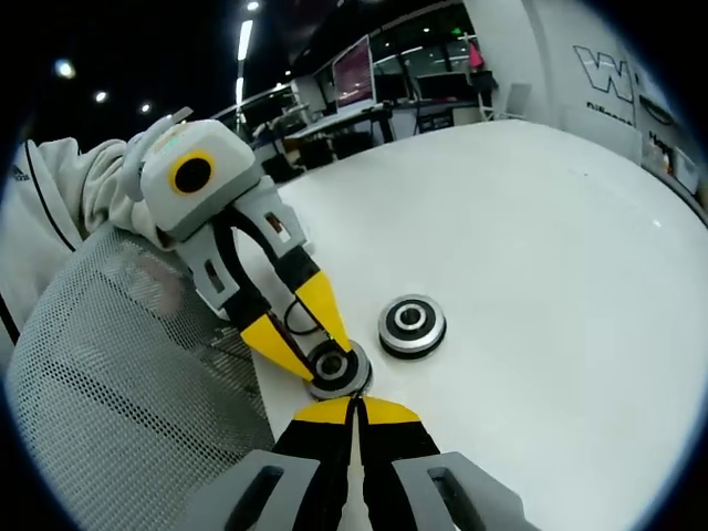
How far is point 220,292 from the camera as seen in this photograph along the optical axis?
0.127 meters

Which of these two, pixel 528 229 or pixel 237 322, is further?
pixel 528 229

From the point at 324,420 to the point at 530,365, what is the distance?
4.96 inches

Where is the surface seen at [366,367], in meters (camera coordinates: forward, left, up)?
(0.129, -0.006, -0.050)

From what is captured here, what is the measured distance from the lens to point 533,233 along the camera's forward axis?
18.7cm

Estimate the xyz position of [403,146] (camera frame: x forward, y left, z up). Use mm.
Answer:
(507, -115, 339)

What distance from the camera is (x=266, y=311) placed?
12.7 centimetres

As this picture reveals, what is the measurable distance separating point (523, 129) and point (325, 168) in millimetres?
692

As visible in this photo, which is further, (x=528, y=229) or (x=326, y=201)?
(x=326, y=201)

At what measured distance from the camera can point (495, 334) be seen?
13.4cm

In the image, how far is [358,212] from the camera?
298 mm

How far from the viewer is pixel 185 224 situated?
11.7cm

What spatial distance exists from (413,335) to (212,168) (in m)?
0.154

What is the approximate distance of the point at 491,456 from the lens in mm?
83

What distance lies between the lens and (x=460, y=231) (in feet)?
0.714

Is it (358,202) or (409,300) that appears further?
(358,202)

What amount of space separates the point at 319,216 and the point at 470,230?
20.6 centimetres
